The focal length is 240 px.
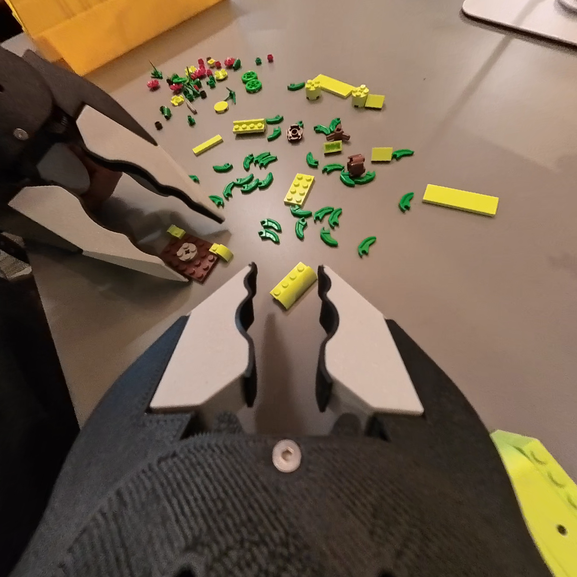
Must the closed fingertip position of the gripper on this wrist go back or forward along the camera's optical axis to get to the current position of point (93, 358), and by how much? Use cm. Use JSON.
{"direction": "forward", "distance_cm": 2.2}

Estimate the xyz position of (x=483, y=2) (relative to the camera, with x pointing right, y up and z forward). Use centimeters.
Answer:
(22.1, 32.3, 27.4)

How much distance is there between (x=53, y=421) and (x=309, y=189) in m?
0.247

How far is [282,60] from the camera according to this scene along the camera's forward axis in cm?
29.4

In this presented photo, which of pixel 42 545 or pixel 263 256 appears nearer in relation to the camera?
pixel 42 545

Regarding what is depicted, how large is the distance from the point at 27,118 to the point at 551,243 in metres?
0.324

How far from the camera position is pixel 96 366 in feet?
0.564

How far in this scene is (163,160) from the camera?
16.6 cm

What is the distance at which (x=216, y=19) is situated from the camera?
36.4cm

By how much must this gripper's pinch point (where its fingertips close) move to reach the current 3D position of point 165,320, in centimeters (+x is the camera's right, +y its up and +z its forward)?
(-9.1, -3.8, 2.6)

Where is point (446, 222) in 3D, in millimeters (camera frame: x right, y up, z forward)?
(116, 49, 178)

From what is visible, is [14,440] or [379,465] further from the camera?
[14,440]

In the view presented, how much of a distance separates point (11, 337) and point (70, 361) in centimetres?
4.4

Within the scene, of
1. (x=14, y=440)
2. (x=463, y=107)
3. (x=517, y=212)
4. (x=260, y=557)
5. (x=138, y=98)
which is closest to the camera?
(x=260, y=557)

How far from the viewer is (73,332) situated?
18.5 cm

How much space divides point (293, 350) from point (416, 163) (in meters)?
0.184

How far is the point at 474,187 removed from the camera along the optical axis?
0.185 m

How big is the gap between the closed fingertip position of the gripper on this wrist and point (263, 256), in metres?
0.043

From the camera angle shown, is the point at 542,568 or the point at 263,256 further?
the point at 263,256

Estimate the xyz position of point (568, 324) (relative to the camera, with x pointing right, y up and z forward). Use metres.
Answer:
(0.162, -0.021, 0.140)

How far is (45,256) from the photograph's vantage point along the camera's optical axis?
22.1 cm

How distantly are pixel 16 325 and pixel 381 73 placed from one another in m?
0.403

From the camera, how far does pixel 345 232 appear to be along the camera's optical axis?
18.7 centimetres

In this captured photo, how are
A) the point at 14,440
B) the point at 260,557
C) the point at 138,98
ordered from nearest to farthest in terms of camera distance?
the point at 260,557 < the point at 14,440 < the point at 138,98

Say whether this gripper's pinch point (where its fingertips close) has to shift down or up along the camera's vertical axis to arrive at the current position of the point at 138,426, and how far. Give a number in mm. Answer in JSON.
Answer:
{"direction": "down", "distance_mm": 48}

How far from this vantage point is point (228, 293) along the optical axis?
0.106 metres

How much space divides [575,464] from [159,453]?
184mm
